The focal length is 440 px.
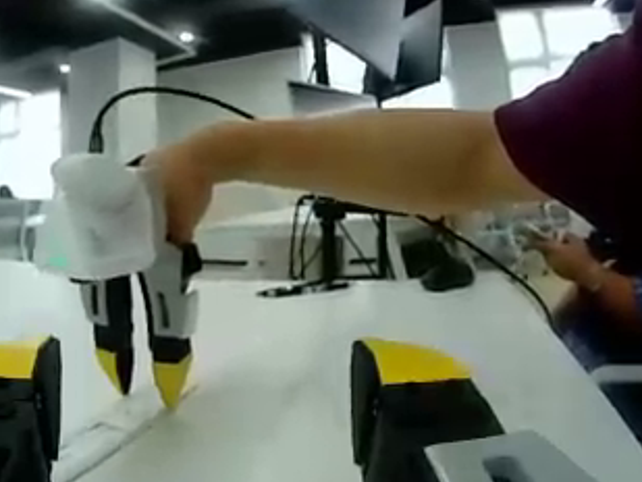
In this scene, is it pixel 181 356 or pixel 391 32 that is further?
pixel 391 32

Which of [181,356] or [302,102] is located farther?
[302,102]

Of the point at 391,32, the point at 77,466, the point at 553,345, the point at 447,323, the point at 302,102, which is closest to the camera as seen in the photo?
the point at 77,466

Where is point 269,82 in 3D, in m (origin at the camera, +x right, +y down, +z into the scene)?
(-0.557, -1.815, 4.799)

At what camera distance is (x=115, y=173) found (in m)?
0.230

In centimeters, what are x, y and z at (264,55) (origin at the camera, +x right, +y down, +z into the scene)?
(-59.9, -216.4, 480.3)

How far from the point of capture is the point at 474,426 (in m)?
0.081

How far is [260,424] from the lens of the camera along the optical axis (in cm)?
32.8

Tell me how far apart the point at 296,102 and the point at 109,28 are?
158.64 inches

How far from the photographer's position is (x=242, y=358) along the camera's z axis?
459 millimetres

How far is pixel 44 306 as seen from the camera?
1.945 ft

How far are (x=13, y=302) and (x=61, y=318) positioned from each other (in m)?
0.144

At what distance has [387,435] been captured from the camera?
0.082 metres

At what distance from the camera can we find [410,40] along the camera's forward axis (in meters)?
1.670

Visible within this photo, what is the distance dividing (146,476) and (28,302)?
51.6 cm

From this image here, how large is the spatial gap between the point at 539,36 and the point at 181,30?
398.6 cm

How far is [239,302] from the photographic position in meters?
0.671

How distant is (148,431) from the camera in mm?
301

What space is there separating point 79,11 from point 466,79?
4.004 m

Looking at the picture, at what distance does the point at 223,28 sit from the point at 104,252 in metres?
4.661

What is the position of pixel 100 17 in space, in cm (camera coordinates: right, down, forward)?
(-210.2, -219.5, 352.6)

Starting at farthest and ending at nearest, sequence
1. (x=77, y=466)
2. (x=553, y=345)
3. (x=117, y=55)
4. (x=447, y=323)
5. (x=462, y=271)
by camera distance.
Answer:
(x=117, y=55) > (x=462, y=271) > (x=447, y=323) > (x=553, y=345) > (x=77, y=466)

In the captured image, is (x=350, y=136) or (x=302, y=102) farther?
(x=302, y=102)
